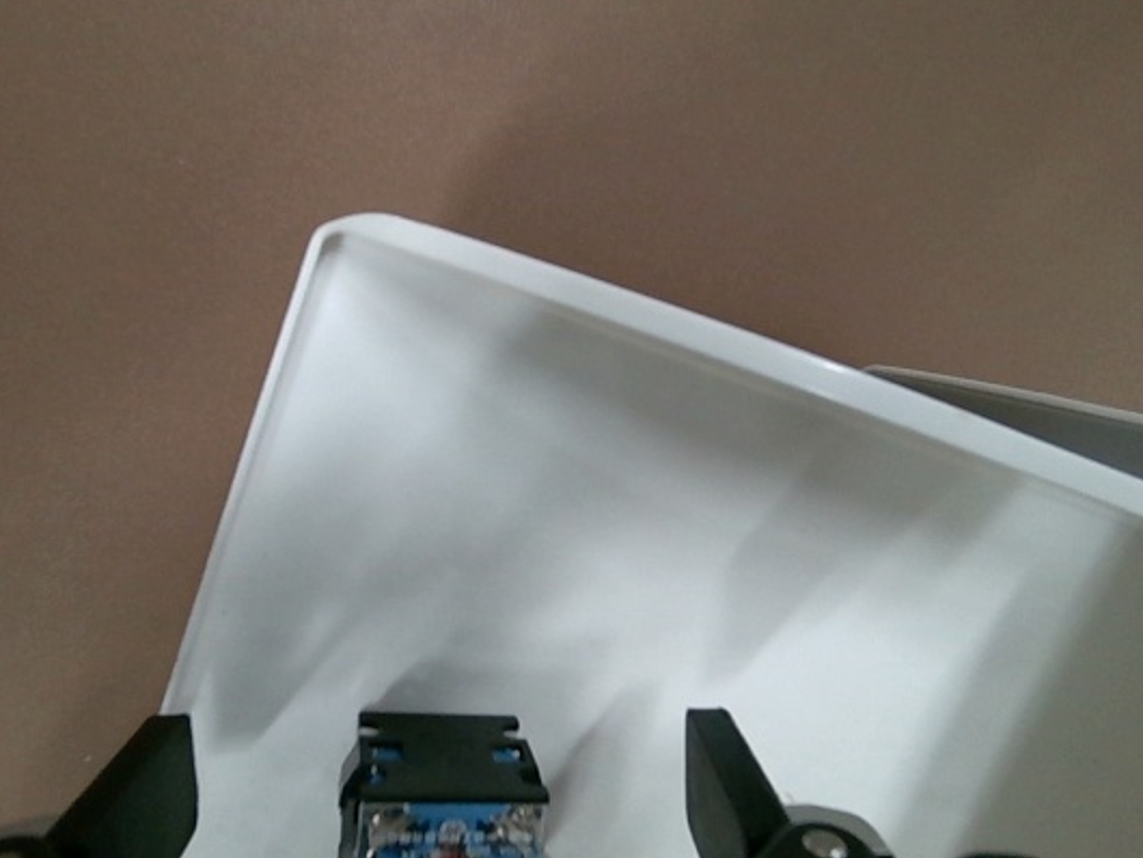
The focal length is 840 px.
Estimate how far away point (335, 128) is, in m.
0.215
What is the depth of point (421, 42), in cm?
21.4
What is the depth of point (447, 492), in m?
0.157
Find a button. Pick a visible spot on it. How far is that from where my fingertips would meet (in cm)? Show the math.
Where the fingertips would meet: at (439, 725), depth ≈ 16.4 cm
Button: at (449, 831), depth ≈ 13.8 cm
Ahead = object depth - fingertip depth = 13.8 - 16.4 = -2.6 cm
Right of the fingertips ≈ 0.3 cm
Down from the fingertips ≈ 0.8 cm
Straight-line distance = sqrt(ahead^2 + right^2 + down^2) = sqrt((-2.6)^2 + 0.3^2 + 0.8^2) = 2.7 cm
